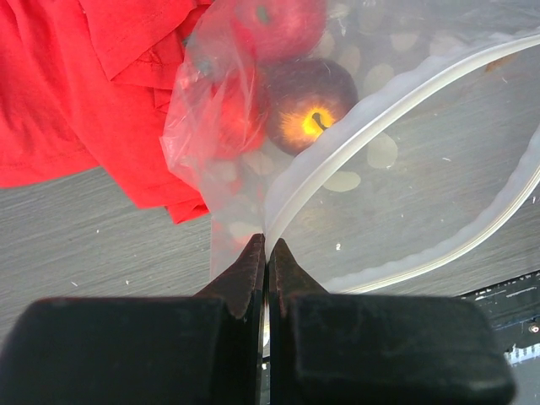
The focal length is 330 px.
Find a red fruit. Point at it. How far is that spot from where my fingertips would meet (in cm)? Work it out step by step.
Where the fingertips would meet: pixel (265, 241), depth ≈ 14.9 cm
Red fruit: pixel (276, 29), depth ≈ 25.7 cm
Ahead = object depth − fingertip depth = 25.7 − 14.9 = 10.8 cm
Right of the fingertips ≈ 0.7 cm
Down from the fingertips ≈ -15.3 cm
Distance = √(ahead² + right² + down²) = √(10.8² + 0.7² + (-15.3)²) = 18.7 cm
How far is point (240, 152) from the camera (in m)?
0.28
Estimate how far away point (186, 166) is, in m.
0.29
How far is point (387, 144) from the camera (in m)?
0.34
